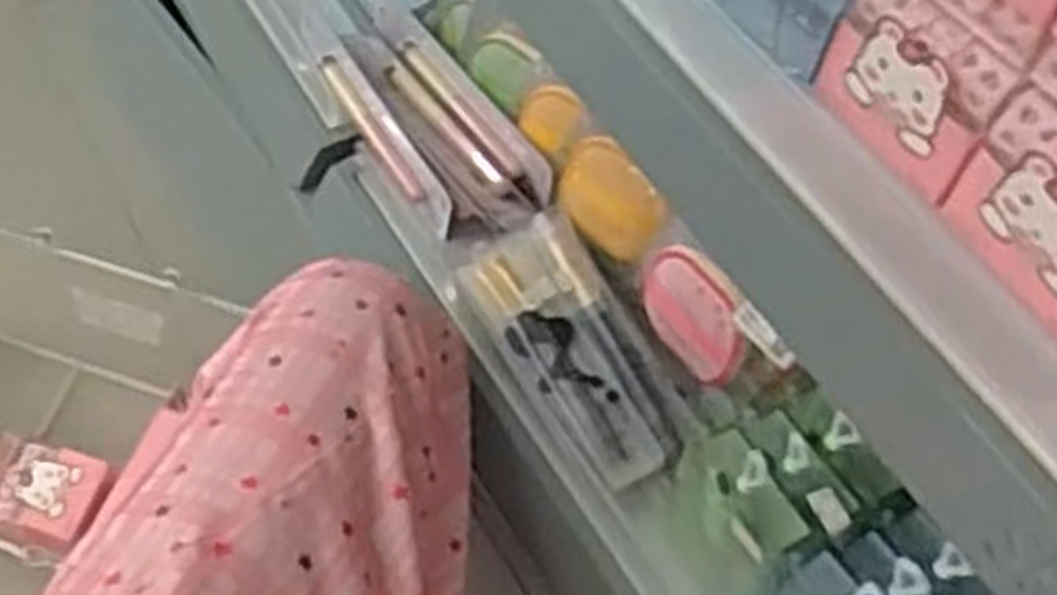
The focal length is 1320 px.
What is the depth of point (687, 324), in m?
0.698
